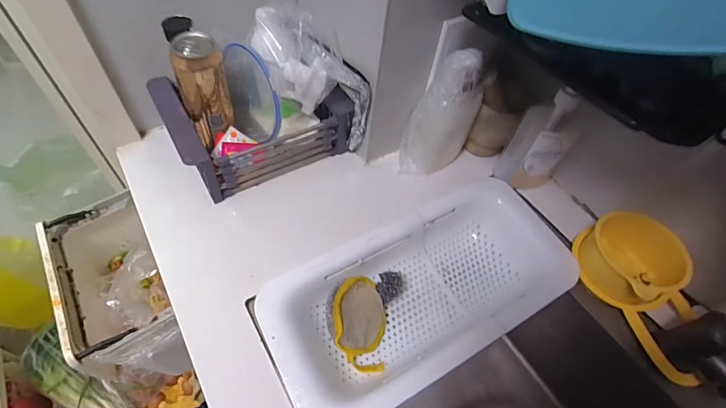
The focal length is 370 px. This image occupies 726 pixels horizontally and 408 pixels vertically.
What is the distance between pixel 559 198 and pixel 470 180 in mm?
169

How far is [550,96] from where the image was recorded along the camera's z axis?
50.6 centimetres

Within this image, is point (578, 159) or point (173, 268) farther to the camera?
point (578, 159)

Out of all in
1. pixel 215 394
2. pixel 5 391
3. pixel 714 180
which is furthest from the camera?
pixel 5 391

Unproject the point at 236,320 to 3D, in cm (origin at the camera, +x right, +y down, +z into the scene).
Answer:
(-15.2, 14.1, 45.2)

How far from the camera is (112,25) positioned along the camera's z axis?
507mm

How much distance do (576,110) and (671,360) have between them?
0.332 meters

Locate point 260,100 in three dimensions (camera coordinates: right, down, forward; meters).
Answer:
(-0.163, -0.166, 0.596)

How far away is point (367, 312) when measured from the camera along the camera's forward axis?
0.503m

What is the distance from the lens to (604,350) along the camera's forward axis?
51.2 cm

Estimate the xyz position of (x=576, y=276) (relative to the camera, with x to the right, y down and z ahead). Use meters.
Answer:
(0.292, 0.099, 0.512)

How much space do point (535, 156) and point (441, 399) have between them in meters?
0.413

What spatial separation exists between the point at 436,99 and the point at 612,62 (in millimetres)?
202

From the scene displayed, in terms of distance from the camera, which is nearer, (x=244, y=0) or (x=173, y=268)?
(x=173, y=268)

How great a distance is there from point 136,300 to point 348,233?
0.378 meters

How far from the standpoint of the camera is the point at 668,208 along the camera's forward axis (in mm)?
540

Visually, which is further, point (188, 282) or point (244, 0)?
point (244, 0)

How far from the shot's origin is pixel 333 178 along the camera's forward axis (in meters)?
0.649

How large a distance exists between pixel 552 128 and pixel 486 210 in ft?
0.501

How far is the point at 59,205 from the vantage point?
36.82 inches

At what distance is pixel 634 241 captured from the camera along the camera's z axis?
52.9 cm

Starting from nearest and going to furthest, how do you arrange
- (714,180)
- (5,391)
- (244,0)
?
(714,180), (244,0), (5,391)

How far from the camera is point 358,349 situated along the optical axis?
0.486 m
